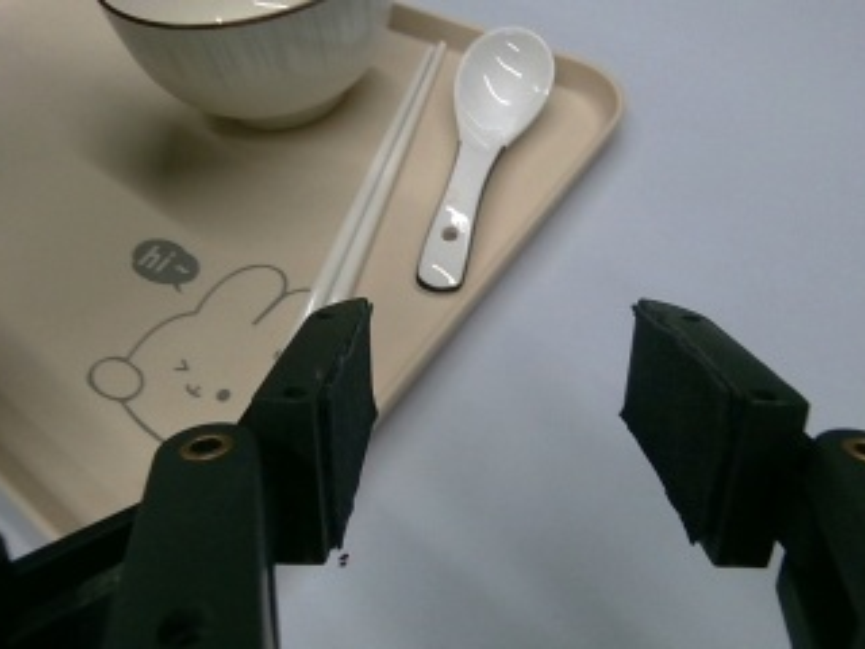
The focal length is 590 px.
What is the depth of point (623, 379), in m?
0.188
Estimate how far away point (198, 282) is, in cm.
21.8
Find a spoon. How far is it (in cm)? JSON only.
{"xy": [504, 77], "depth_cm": 25.3}
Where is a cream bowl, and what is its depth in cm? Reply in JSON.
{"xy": [263, 60], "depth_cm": 21.1}
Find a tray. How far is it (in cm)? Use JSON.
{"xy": [87, 328], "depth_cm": 20.8}
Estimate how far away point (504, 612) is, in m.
0.152
